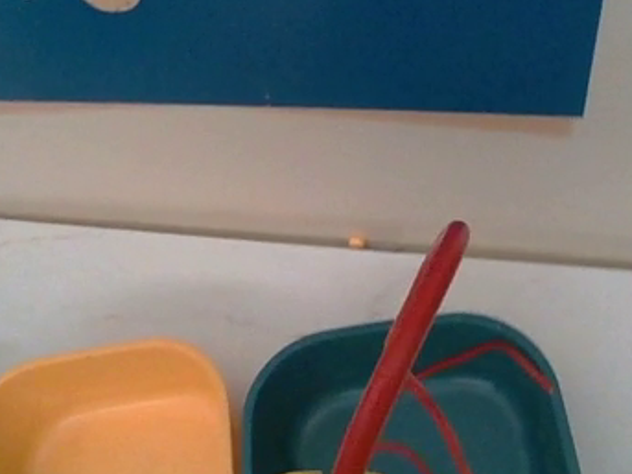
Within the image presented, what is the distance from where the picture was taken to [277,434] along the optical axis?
413mm

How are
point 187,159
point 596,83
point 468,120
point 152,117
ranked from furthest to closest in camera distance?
point 187,159, point 152,117, point 468,120, point 596,83

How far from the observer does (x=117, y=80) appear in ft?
1.353

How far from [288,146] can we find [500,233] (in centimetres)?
14.9

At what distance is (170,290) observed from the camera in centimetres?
51.1

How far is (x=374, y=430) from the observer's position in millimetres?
78

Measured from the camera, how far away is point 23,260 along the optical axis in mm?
550

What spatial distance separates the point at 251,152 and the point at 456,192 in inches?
5.01

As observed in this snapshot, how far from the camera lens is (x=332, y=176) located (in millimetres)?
452

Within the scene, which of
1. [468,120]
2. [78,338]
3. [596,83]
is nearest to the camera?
[596,83]

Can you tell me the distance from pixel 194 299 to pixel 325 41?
222 mm

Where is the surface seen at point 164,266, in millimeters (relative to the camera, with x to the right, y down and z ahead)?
(-109, 21, 523)

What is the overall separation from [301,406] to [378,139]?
163 millimetres

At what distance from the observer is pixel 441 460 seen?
409mm

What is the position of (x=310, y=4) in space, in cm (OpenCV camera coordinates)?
(-0.3, -10.6, 33.5)

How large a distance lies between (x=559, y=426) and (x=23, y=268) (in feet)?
1.311

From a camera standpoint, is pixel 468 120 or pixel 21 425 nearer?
pixel 468 120

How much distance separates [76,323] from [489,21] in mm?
349

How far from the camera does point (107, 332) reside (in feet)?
1.651

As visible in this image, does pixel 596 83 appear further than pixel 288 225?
No

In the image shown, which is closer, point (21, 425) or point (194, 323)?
point (21, 425)

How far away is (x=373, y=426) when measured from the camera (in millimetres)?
78

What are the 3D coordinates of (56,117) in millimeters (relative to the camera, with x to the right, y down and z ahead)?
(-163, -75, 457)
